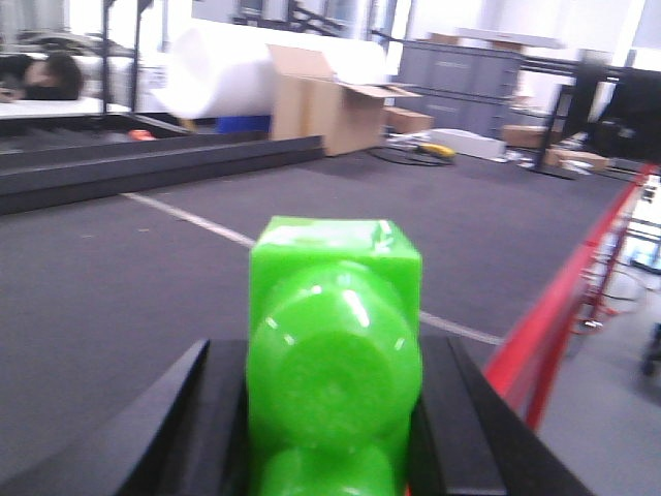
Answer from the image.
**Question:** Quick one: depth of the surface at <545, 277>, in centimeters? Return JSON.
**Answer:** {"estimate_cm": 102.6}

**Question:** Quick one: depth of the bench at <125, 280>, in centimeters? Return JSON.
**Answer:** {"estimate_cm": 80.1}

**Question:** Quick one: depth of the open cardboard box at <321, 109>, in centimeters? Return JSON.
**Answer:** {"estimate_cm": 183.9}

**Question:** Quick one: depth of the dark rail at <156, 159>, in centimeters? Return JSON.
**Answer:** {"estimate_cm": 124.3}

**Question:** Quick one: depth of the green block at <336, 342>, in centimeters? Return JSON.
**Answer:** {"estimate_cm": 8.9}

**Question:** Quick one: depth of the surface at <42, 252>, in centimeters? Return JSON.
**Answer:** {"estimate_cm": 85.7}

